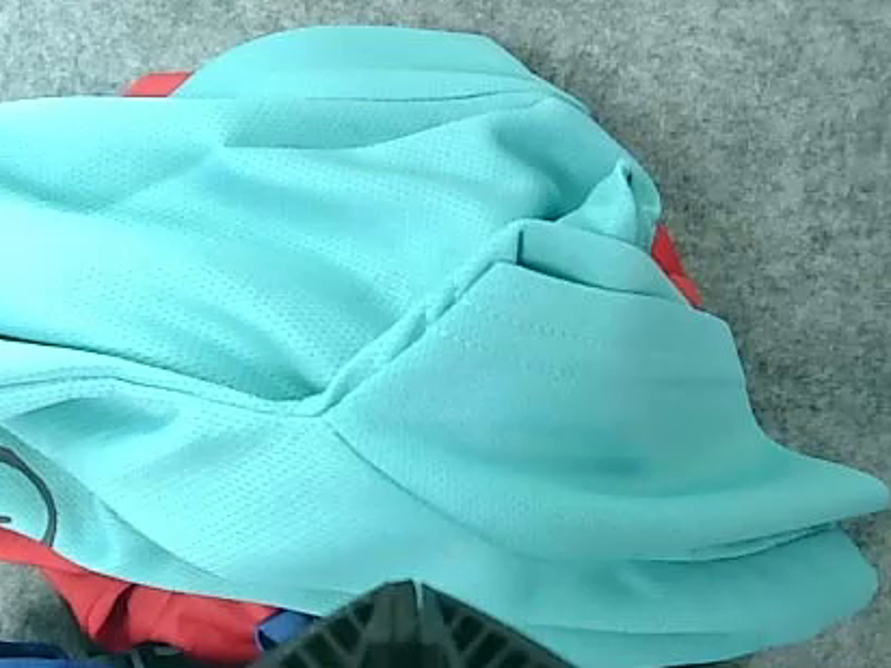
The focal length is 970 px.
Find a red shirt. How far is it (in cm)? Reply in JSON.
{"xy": [135, 612], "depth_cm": 24.4}
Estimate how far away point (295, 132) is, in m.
0.202
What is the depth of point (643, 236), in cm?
19.7
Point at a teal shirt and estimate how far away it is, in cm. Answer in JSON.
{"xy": [329, 357], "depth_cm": 17.8}
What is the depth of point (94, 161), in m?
0.199
